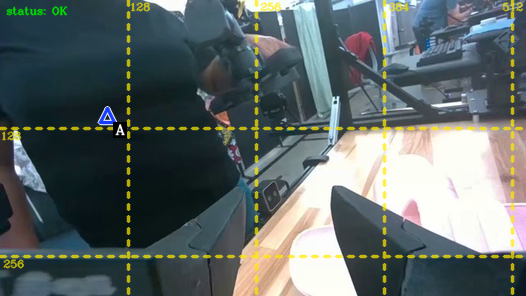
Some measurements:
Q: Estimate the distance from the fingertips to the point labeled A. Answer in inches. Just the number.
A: 13.7
